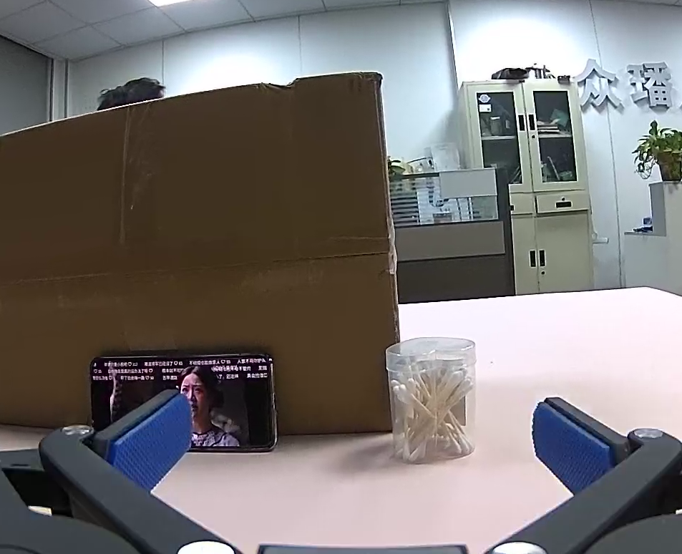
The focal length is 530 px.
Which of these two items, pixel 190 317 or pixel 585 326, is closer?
pixel 190 317

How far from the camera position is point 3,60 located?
3.278 meters

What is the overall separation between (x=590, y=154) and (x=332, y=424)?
388.2 centimetres

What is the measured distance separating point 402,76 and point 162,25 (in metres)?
1.940

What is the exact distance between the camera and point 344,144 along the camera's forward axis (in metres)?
0.389

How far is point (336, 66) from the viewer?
3912 mm

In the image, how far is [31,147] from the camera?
41.6 cm

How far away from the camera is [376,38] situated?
3.856 metres

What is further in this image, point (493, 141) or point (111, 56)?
point (111, 56)

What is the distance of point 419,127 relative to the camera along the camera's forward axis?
386.7cm

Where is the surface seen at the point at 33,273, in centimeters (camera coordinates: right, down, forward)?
(-27.5, -0.2, 42.3)

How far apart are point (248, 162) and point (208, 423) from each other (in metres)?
0.201

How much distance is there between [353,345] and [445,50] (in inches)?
154.15

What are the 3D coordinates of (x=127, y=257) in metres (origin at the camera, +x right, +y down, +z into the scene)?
(-0.174, -0.016, 0.413)

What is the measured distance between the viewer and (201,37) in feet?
13.171

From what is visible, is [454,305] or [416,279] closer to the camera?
[454,305]

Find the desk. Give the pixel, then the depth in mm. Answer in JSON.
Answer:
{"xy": [614, 351], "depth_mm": 545}

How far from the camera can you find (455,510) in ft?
0.910
